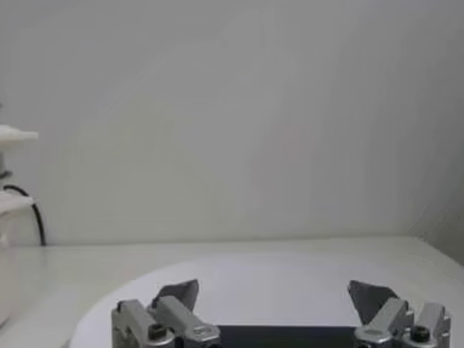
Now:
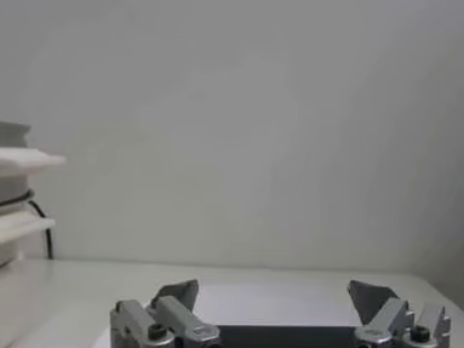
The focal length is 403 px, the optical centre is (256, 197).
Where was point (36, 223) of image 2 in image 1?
[14, 201]
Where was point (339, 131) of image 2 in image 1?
[327, 93]
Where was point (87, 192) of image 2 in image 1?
[74, 174]
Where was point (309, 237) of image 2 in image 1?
[303, 204]
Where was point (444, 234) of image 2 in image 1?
[440, 192]
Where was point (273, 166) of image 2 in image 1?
[261, 134]
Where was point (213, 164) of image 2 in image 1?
[200, 136]
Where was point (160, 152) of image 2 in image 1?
[145, 127]
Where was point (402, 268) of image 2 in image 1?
[400, 229]
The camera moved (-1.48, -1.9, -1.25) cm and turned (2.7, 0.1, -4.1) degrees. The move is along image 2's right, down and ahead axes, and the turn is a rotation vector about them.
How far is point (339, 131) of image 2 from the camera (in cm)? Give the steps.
Same point in image 1: (327, 93)
Lens distortion: small
Corrected for the turn = (327, 93) rotated by (-2.7, -0.1, 4.1) degrees = (332, 118)
Parallax in y = 118 - 131 = -13 px
Pixels from centre = 118 - 197 = -79 px
Depth = (focal length · move down - pixels from centre · move ahead) / parallax = (403 · (-1.9) - (-79) · (-1.25)) / (-13) = (-765.7 - 98.75) / (-13) = -864.45 / (-13) = 66.5 cm
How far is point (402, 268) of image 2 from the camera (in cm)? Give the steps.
Same point in image 1: (400, 229)
Lens distortion: small
Corrected for the turn = (400, 229) rotated by (-2.7, -0.1, 4.1) degrees = (397, 258)
Parallax in y = 258 - 268 = -10 px
Pixels from centre = 258 - 197 = 61 px
Depth = (focal length · move down - pixels from centre · move ahead) / parallax = (403 · (-1.9) - 61 · (-1.25)) / (-10) = (-765.7 - (-76.25)) / (-10) = -689.45 / (-10) = 68.9 cm
